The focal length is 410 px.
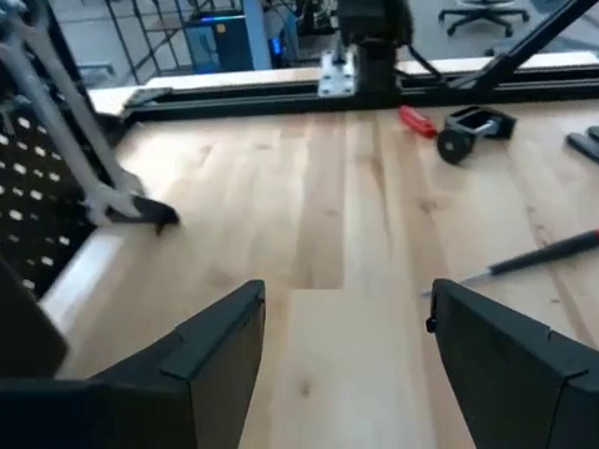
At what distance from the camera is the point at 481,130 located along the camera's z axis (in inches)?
17.83

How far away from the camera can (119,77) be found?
301.2cm

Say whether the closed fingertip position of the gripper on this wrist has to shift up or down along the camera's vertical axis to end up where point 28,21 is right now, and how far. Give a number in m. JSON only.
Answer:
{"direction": "up", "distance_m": 0.122}

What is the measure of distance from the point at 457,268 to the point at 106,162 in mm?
274

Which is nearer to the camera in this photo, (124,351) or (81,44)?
(124,351)

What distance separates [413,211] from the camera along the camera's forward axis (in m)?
0.393

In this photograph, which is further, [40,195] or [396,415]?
[40,195]

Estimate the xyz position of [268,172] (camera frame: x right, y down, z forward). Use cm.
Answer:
(-3.5, -6.0, 47.4)

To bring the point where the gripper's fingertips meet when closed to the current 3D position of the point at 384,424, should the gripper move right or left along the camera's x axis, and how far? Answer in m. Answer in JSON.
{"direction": "right", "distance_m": 0.038}

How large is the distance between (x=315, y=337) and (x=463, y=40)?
114.38 inches

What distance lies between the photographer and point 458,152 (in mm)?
433

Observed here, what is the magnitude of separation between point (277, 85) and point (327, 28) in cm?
265.5

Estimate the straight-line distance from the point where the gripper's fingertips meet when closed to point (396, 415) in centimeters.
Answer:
17.7

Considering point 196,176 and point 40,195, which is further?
point 196,176

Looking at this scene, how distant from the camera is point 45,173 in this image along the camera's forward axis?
0.343m

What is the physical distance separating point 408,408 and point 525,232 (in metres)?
0.200

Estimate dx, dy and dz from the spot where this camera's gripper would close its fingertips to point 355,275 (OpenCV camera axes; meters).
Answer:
(0.032, 0.023, 0.231)

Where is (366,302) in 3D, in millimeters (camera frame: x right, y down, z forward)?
(53, 62, 317)

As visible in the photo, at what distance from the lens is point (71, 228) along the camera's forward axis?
373 mm

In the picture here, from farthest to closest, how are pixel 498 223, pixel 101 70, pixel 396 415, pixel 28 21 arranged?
1. pixel 101 70
2. pixel 498 223
3. pixel 396 415
4. pixel 28 21

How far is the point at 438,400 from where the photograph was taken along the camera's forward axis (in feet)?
0.824

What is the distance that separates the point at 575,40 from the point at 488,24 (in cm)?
70.4

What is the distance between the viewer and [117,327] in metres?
0.330

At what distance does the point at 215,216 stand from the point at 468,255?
0.818 feet

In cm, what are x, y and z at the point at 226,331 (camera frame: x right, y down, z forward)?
(-1.3, 1.9, 7.4)

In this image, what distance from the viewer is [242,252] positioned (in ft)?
1.239

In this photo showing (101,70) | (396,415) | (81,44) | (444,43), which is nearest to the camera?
(396,415)
